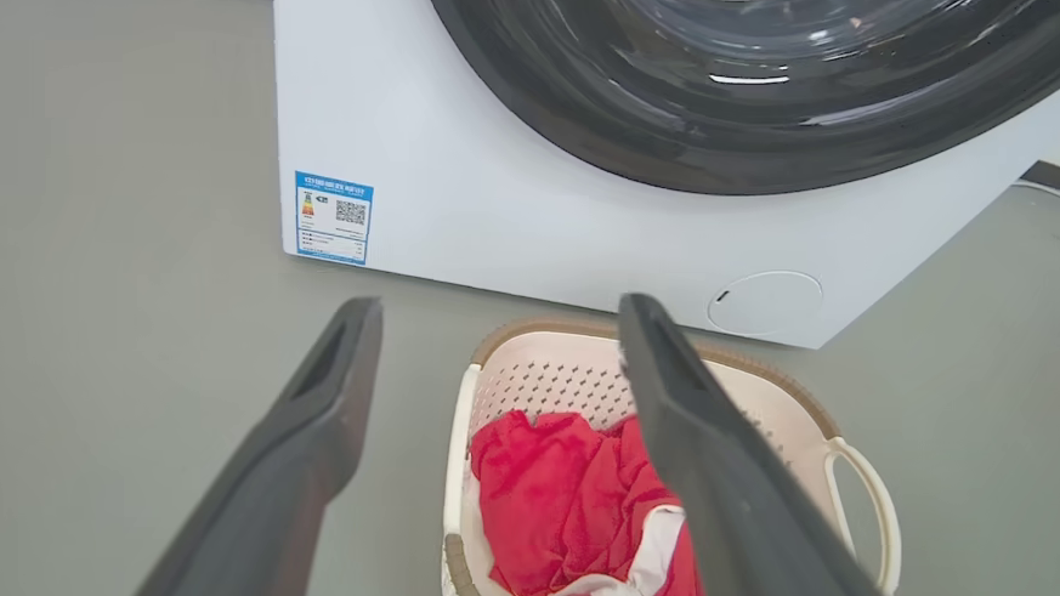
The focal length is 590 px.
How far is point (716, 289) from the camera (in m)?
0.633
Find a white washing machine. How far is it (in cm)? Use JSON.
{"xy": [691, 45], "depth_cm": 43.9}
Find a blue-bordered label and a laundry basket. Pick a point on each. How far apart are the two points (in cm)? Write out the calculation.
Blue-bordered label: at (330, 199), depth ≈ 59.6 cm
Laundry basket: at (545, 363), depth ≈ 52.6 cm
Gap across the image ≈ 26.2 cm
Depth gap = 59.6 - 52.6 = 7.0 cm
Straight-line distance = sqrt(gap across the image^2 + depth gap^2) = sqrt(26.2^2 + 7.0^2) = 27.1 cm
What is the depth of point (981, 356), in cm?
88.8
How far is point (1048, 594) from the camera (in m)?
0.638
